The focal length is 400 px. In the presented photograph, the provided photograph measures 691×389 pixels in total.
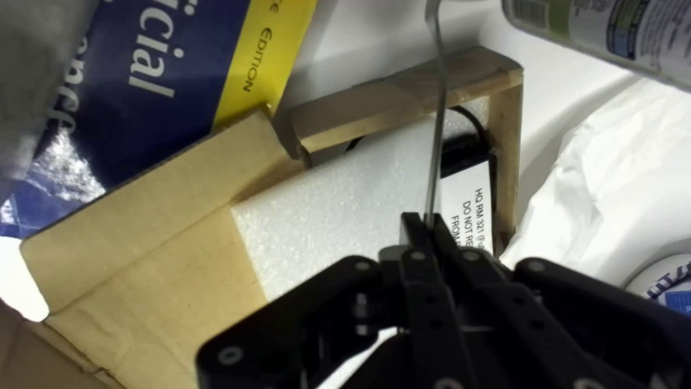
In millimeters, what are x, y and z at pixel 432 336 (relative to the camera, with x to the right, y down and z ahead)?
(18, 30, 83)

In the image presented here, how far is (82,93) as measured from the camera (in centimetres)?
15.3

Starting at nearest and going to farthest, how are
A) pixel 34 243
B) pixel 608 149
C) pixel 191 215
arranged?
pixel 34 243, pixel 191 215, pixel 608 149

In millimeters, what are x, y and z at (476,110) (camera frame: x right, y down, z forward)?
(75, -50, 233)

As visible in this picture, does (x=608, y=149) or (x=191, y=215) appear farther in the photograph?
(x=608, y=149)

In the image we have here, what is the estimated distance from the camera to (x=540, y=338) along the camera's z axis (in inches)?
3.29

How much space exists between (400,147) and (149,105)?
11.4cm

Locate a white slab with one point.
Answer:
(330, 215)

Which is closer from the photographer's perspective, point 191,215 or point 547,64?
point 191,215

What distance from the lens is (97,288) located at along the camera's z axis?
14.7 cm

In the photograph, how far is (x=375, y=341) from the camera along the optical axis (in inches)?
4.89

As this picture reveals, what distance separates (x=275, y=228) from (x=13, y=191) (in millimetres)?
108

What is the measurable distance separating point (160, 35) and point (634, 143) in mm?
331

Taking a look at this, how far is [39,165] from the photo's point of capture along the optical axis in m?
0.16

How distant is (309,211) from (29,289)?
10.5cm

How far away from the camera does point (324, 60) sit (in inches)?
8.34

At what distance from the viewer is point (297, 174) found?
0.19 m

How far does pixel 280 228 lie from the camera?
0.593ft
